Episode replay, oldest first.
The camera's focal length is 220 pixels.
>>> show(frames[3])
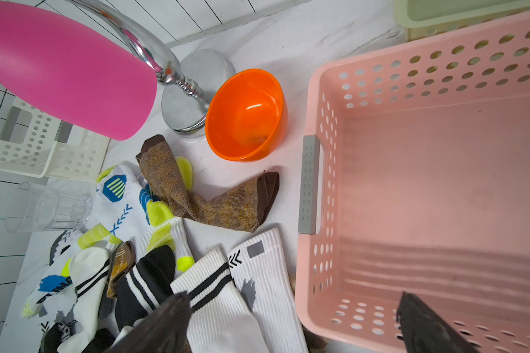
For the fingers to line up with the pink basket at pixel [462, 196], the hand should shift 15.7 centimeters to the right.
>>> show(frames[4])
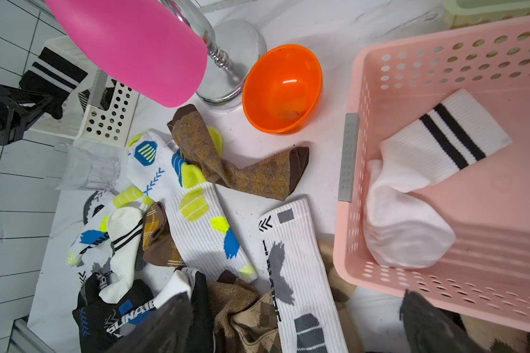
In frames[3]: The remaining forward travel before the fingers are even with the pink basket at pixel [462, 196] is 11.5 centimeters.
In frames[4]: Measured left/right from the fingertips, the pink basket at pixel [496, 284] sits 19.7 centimeters to the right.
